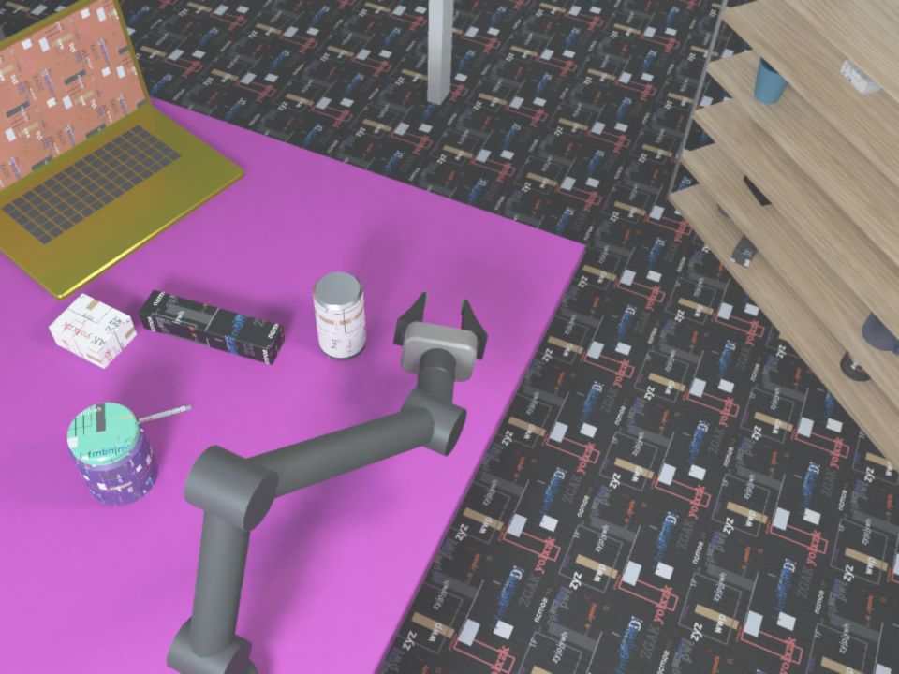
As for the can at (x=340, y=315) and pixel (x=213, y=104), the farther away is pixel (x=213, y=104).
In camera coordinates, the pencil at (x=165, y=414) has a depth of 1.30 metres.
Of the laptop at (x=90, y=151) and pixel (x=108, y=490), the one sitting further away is the laptop at (x=90, y=151).
